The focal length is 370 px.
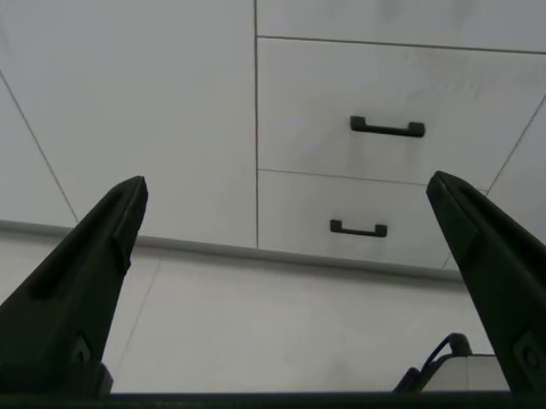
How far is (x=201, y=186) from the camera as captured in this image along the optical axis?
2.157 feet

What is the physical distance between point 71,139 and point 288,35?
0.40 meters

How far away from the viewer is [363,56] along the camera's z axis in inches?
18.58

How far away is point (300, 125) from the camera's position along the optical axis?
1.802 ft

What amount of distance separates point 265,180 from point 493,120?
34.0cm

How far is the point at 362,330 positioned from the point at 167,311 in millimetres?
397

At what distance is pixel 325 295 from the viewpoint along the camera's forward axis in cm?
79.4

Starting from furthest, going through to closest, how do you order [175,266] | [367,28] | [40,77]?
[175,266], [40,77], [367,28]

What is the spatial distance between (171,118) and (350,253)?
1.371 feet

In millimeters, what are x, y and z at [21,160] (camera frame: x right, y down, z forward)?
(-465, -81, 673)

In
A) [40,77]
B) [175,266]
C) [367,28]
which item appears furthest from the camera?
[175,266]

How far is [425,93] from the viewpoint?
49.5cm

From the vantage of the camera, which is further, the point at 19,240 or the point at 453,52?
the point at 19,240

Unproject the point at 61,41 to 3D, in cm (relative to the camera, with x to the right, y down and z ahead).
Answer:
(-29.0, -22.4, 50.5)

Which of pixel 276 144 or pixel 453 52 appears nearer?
pixel 453 52

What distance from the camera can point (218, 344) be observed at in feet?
2.35

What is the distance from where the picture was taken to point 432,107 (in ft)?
1.67

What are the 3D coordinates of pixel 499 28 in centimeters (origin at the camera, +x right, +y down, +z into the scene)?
(26.0, -20.1, 43.4)

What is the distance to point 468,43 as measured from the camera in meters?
0.45

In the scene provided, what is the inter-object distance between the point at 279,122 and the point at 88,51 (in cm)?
28.2

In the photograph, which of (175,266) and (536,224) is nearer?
(536,224)

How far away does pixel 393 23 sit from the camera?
44.2 cm

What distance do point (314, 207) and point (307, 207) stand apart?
1.2 centimetres
